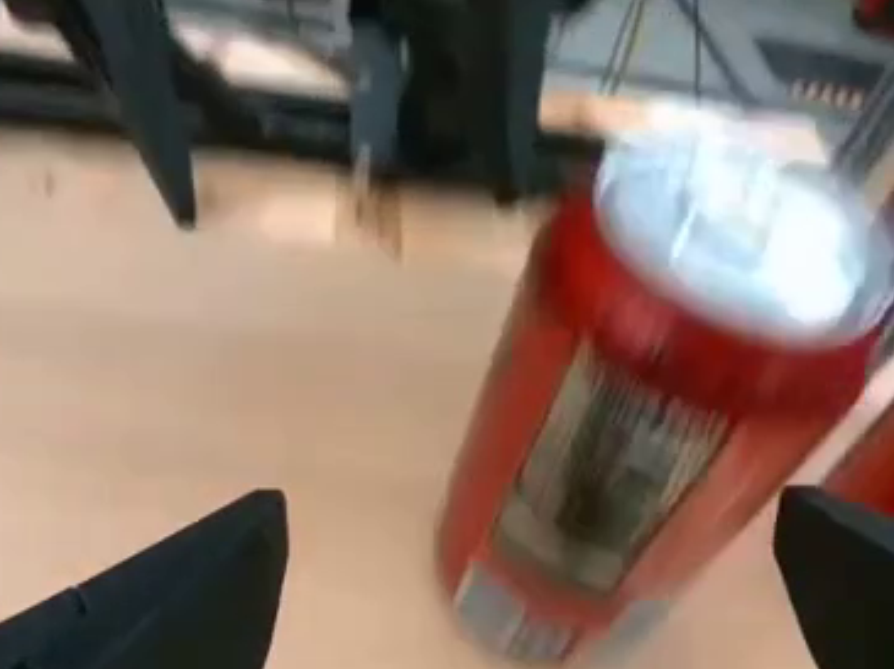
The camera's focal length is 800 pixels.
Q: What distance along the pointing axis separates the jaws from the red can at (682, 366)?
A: approx. 0.8 inches
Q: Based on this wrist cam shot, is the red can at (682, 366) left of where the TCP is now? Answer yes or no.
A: no
